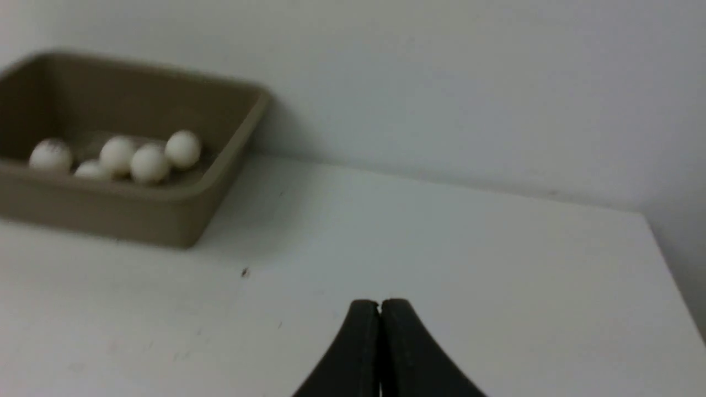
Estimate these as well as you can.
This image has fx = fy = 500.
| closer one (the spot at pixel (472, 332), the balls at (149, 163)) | the spot at pixel (472, 332) |
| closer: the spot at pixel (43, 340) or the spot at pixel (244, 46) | the spot at pixel (43, 340) |
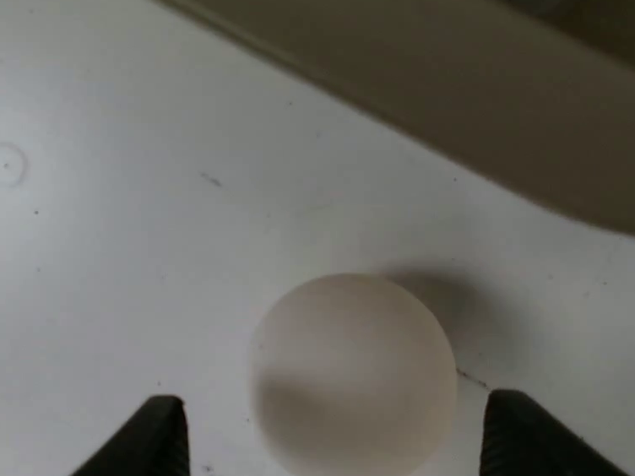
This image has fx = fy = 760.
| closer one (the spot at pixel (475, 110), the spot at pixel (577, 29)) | the spot at pixel (475, 110) |
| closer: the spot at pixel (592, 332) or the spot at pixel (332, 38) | the spot at pixel (332, 38) |
